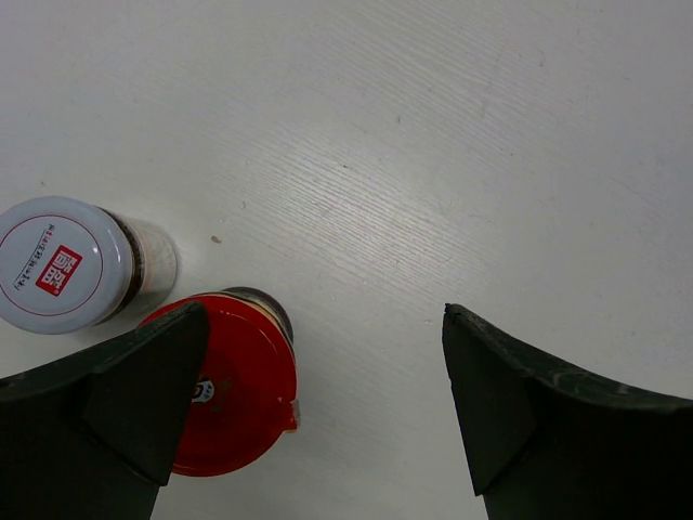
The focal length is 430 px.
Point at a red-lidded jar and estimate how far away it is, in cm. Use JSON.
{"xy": [233, 385], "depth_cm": 15.2}
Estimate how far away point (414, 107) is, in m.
0.30
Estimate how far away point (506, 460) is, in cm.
9.2
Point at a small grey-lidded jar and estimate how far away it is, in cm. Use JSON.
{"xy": [60, 263], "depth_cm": 18.2}
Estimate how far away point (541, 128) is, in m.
0.31
